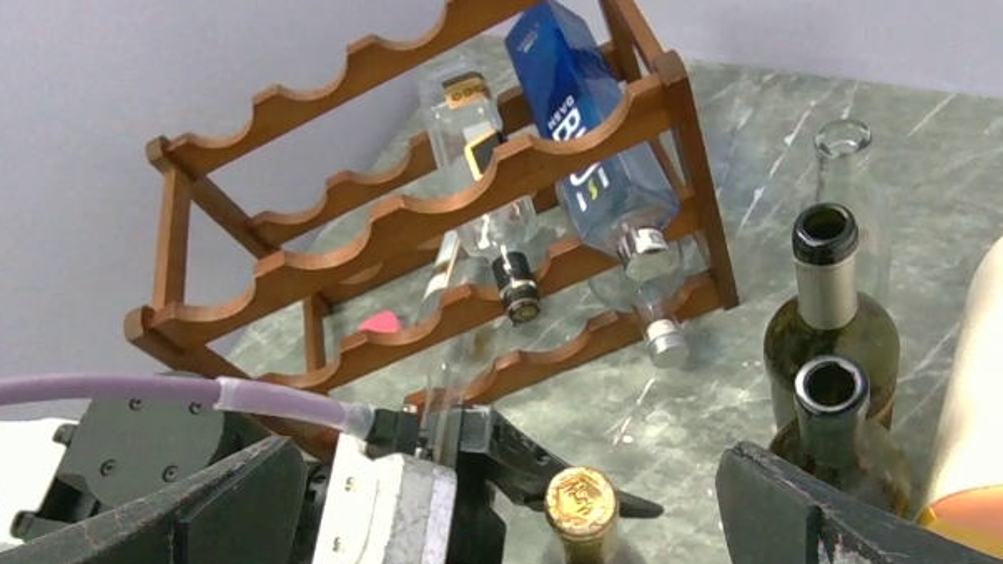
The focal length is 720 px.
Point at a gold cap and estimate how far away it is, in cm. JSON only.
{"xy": [579, 498], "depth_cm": 29.1}
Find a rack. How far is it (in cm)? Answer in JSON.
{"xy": [173, 326], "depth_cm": 52.8}
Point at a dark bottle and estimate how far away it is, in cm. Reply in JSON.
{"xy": [830, 321], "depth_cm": 37.2}
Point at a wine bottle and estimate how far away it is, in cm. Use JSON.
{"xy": [589, 563], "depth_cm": 32.6}
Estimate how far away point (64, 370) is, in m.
0.759
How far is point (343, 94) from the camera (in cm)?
63.1
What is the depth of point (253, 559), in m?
0.126
